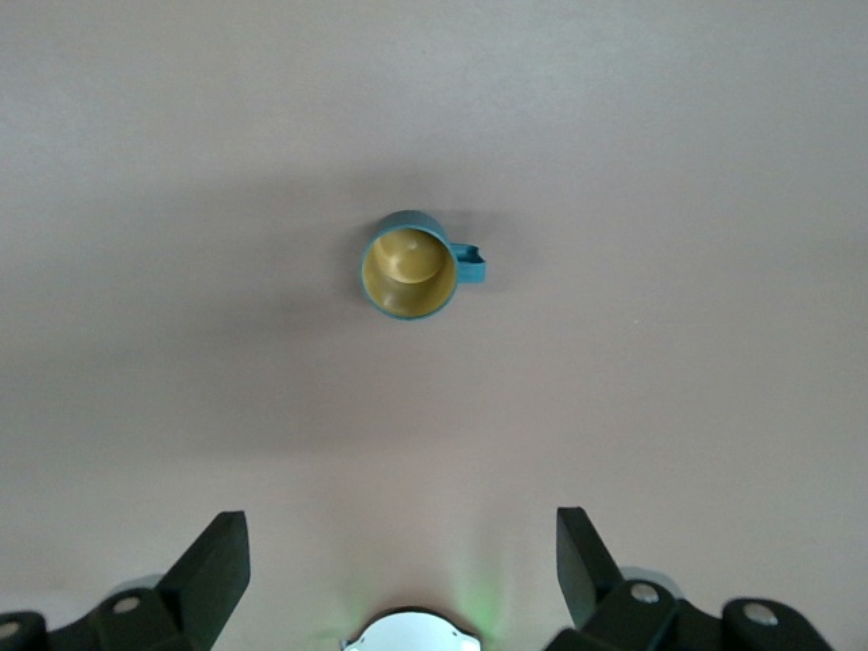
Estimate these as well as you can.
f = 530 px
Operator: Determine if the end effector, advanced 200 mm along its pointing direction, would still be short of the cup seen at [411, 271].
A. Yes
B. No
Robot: A
